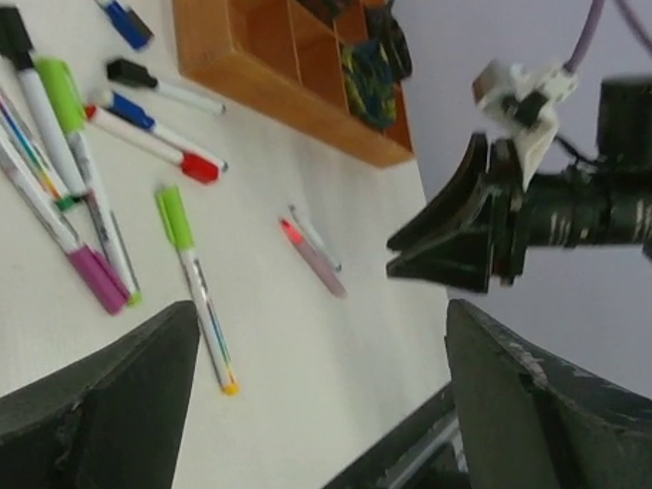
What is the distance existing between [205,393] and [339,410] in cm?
16.8

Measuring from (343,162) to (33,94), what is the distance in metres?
0.362

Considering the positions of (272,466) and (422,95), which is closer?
(272,466)

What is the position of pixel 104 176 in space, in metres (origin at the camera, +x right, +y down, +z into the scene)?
(-0.126, -0.039, 0.316)

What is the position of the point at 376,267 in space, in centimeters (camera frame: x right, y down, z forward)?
(5.6, 2.6, 61.8)

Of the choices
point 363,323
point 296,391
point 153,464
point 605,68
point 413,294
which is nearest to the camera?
point 153,464

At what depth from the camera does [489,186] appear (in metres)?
0.365

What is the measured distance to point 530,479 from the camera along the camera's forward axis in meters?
0.087

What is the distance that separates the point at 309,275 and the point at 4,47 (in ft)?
0.945

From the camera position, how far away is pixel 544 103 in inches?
13.23

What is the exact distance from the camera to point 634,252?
747mm

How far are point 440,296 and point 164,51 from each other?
532mm

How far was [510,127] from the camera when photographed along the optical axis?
352mm

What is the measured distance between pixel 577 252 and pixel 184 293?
61.8 cm

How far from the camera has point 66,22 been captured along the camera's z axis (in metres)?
0.315

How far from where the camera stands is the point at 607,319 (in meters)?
0.766

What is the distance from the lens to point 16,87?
0.913 feet

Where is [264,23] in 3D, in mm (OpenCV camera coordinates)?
(-53, -188, 470)

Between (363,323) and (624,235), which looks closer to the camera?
(624,235)

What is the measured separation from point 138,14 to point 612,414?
0.382 m

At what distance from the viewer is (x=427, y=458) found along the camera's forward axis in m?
0.596

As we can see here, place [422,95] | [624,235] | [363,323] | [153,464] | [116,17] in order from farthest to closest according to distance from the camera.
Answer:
[422,95] > [363,323] > [624,235] > [116,17] > [153,464]

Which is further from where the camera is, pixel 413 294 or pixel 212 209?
pixel 413 294
